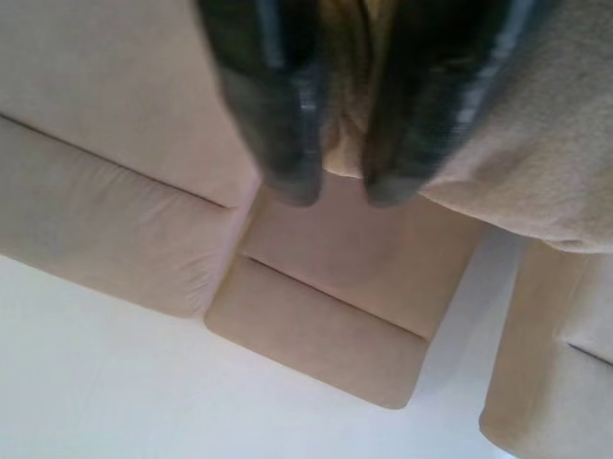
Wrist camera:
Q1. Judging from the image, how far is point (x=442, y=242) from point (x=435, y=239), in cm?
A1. 2.0 cm

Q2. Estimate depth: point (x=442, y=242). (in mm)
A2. 894 mm

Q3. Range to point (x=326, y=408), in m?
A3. 0.917 m

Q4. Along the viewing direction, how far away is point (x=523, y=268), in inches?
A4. 29.6 in

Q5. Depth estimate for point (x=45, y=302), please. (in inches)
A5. 33.7 in

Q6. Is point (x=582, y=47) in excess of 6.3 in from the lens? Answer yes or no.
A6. no

